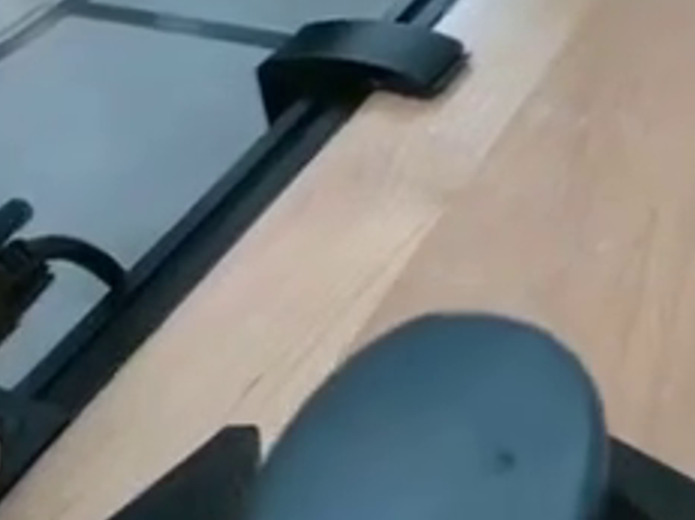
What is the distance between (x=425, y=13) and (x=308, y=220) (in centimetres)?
11.1

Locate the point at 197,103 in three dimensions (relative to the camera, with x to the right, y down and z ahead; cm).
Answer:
(-30.4, -31.2, 195.8)

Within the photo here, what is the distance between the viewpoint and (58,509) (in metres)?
0.187

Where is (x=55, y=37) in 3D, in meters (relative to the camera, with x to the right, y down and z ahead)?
(-0.685, -0.519, 2.270)

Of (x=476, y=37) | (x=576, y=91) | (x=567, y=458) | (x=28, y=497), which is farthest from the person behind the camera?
(x=476, y=37)

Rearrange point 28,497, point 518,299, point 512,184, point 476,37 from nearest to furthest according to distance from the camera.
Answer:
point 28,497, point 518,299, point 512,184, point 476,37

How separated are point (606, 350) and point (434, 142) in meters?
0.087

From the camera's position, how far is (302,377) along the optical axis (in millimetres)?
207

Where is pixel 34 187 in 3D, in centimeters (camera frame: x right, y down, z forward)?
(-58.2, -13.3, 179.0)

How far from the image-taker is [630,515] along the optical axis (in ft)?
0.270

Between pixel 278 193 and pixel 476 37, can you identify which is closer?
pixel 278 193

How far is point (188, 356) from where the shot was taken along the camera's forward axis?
0.216m

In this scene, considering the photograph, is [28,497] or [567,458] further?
[28,497]

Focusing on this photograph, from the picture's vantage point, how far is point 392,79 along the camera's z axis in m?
0.288

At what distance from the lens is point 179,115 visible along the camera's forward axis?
192.6cm

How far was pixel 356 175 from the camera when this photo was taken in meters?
0.261

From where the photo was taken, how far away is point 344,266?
23.3 cm

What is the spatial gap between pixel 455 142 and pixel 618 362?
3.48 inches

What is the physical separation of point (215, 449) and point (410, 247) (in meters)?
0.143

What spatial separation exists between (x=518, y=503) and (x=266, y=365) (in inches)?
5.71

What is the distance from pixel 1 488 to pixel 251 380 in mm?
55

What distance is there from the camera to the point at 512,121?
27.1 cm
